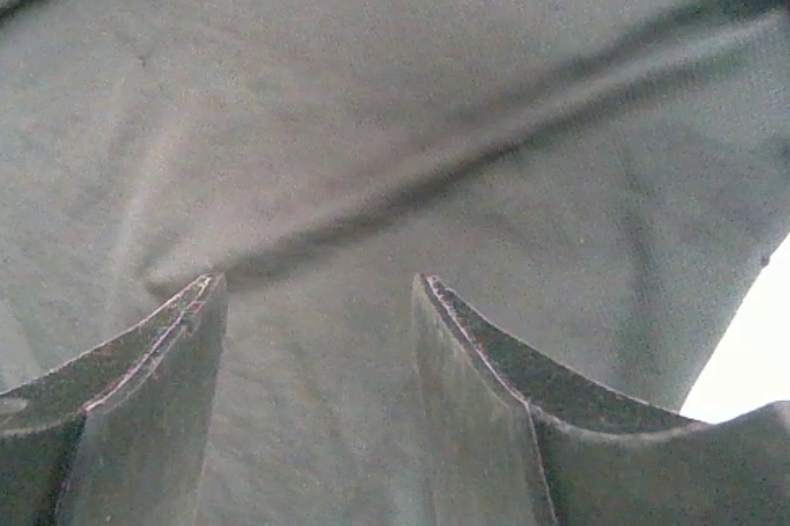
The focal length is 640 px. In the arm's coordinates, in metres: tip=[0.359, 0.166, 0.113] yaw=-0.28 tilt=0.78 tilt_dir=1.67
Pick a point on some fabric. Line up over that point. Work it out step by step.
Fabric: pixel (323, 51)
Going straight down, the gripper lands at: (408, 217)
Error right in the image ≈ -0.033 m
Error up in the image ≈ 0.061 m
Image right, in the arm's axes = (cos(yaw), sin(yaw)) = (cos(-0.28), sin(-0.28)) = (0.961, -0.276)
Image up, in the arm's axes = (-sin(yaw), cos(yaw)) = (0.276, 0.961)
Move = error right × image right + error up × image up = -0.033 × (0.961, -0.276) + 0.061 × (0.276, 0.961) = (-0.015, 0.068) m
Target = tip + move = (0.359, 0.166) + (-0.015, 0.068) = (0.344, 0.234) m
Length of the move = √((-0.015)² + 0.068²) = 0.070 m
Already lined up (within 0.02 m)? 0.070 ≥ 0.02, so no
